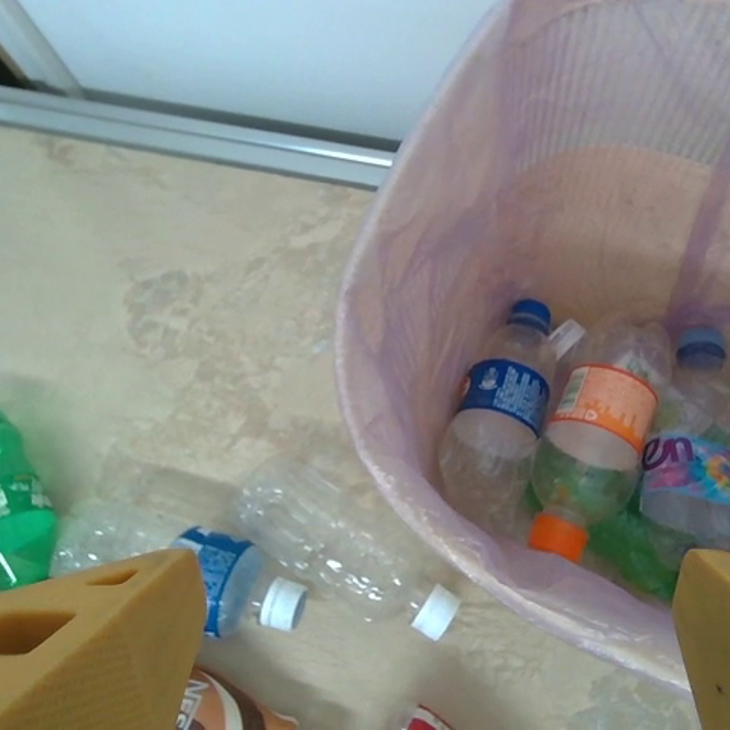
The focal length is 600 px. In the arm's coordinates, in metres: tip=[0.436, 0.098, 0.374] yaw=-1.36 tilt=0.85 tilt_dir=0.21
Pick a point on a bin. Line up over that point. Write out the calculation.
Bin: pixel (679, 163)
Going straight down, the gripper lands at: (438, 597)
Error right in the image ≈ 0.118 m
Error up in the image ≈ 0.200 m
Image right, in the arm's axes = (cos(yaw), sin(yaw)) = (cos(-1.36), sin(-1.36)) = (0.209, -0.978)
Image up, in the arm's axes = (-sin(yaw), cos(yaw)) = (0.978, 0.209)
Move = error right × image right + error up × image up = 0.118 × (0.209, -0.978) + 0.200 × (0.978, 0.209) = (0.220, -0.074) m
Target = tip + move = (0.436, 0.098) + (0.220, -0.074) = (0.656, 0.024) m
Distance to move = √(0.220² + (-0.074)²) = 0.232 m
Lined up before the move (within 0.02 m)? 0.232 ≥ 0.02, so no
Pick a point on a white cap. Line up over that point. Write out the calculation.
White cap: pixel (440, 609)
Going straight down, the gripper lands at: (438, 597)
Error right in the image ≈ 0.000 m
Error up in the image ≈ -0.007 m
Image right, in the arm's axes = (cos(yaw), sin(yaw)) = (cos(-1.36), sin(-1.36)) = (0.209, -0.978)
Image up, in the arm's axes = (-sin(yaw), cos(yaw)) = (0.978, 0.209)
Move = error right × image right + error up × image up = 0.000 × (0.209, -0.978) + (-0.007) × (0.978, 0.209) = (-0.007, -0.001) m
Target = tip + move = (0.436, 0.098) + (-0.007, -0.001) = (0.429, 0.097) m
Distance to move = √((-0.007)² + (-0.001)²) = 0.007 m
Lined up before the move (within 0.02 m)? 0.007 < 0.02, so yes
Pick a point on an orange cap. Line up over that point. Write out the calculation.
Orange cap: pixel (557, 536)
Going straight down, the gripper lands at: (438, 597)
Error right in the image ≈ 0.069 m
Error up in the image ≈ 0.033 m
Image right, in the arm's axes = (cos(yaw), sin(yaw)) = (cos(-1.36), sin(-1.36)) = (0.209, -0.978)
Image up, in the arm's axes = (-sin(yaw), cos(yaw)) = (0.978, 0.209)
Move = error right × image right + error up × image up = 0.069 × (0.209, -0.978) + 0.033 × (0.978, 0.209) = (0.047, -0.061) m
Target = tip + move = (0.436, 0.098) + (0.047, -0.061) = (0.483, 0.037) m
Distance to move = √(0.047² + (-0.061)²) = 0.077 m
Lined up before the move (within 0.02 m)? 0.077 ≥ 0.02, so no
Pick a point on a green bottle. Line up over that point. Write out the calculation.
Green bottle: pixel (3, 517)
Going straight down, the gripper lands at: (438, 597)
Error right in the image ≈ -0.291 m
Error up in the image ≈ 0.047 m
Image right, in the arm's axes = (cos(yaw), sin(yaw)) = (cos(-1.36), sin(-1.36)) = (0.209, -0.978)
Image up, in the arm's axes = (-sin(yaw), cos(yaw)) = (0.978, 0.209)
Move = error right × image right + error up × image up = -0.291 × (0.209, -0.978) + 0.047 × (0.978, 0.209) = (-0.015, 0.294) m
Target = tip + move = (0.436, 0.098) + (-0.015, 0.294) = (0.421, 0.392) m
Distance to move = √((-0.015)² + 0.294²) = 0.294 m
Lined up before the move (within 0.02 m)? 0.294 ≥ 0.02, so no
